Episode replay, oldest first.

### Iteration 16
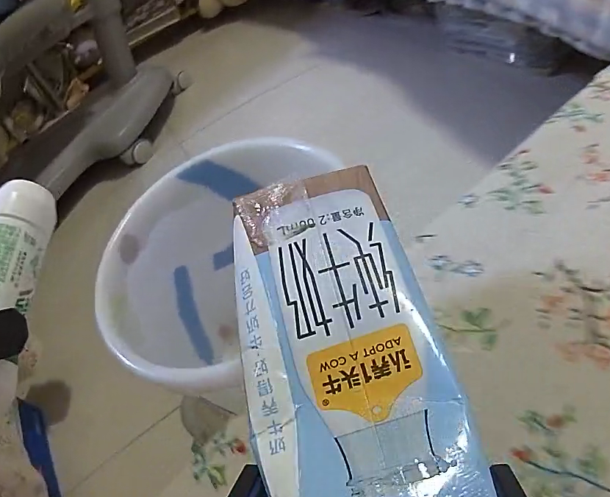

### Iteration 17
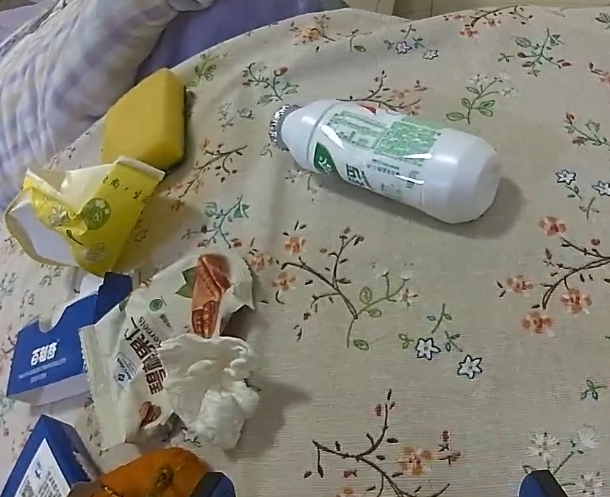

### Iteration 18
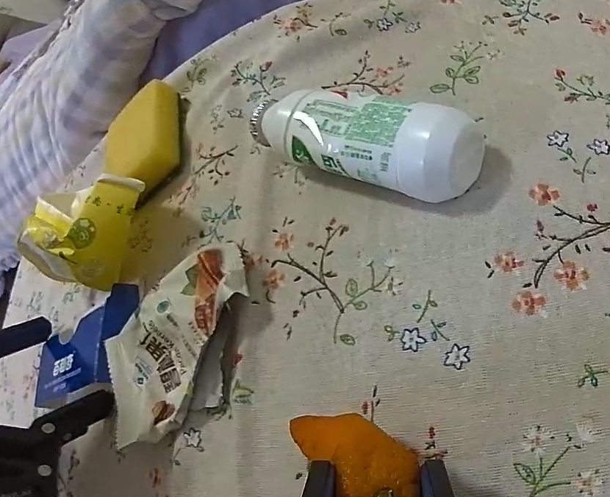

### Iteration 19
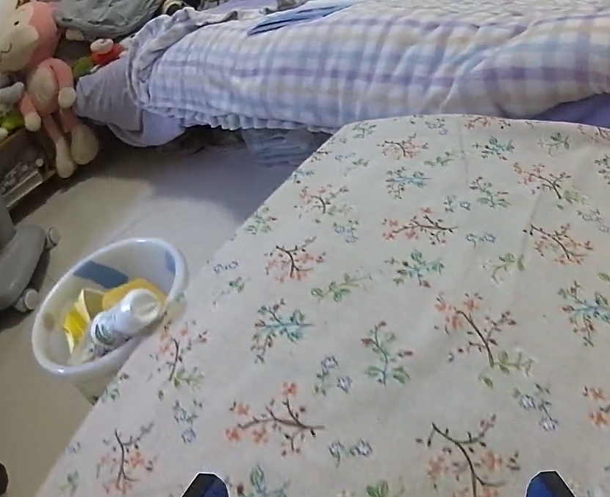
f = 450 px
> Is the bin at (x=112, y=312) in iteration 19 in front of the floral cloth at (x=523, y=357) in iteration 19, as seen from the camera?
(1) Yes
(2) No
(2) No
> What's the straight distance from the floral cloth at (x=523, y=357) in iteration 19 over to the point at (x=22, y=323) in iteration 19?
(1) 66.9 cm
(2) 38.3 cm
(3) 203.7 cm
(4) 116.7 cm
(4) 116.7 cm
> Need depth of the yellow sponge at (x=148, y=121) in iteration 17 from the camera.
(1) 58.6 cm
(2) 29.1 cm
(2) 29.1 cm
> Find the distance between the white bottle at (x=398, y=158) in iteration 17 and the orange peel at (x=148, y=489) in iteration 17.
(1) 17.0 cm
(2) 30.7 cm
(1) 17.0 cm
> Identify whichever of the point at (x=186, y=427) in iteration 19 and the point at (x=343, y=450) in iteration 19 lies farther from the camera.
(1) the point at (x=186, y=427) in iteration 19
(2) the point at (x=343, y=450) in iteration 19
(1) the point at (x=186, y=427) in iteration 19
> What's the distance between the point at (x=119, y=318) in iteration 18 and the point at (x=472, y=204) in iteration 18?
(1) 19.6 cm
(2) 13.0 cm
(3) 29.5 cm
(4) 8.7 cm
(1) 19.6 cm
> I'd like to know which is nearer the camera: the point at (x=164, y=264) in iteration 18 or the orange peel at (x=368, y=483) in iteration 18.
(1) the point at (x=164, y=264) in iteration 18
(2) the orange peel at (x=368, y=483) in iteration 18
(2) the orange peel at (x=368, y=483) in iteration 18
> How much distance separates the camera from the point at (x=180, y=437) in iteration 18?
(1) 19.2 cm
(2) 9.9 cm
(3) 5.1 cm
(1) 19.2 cm
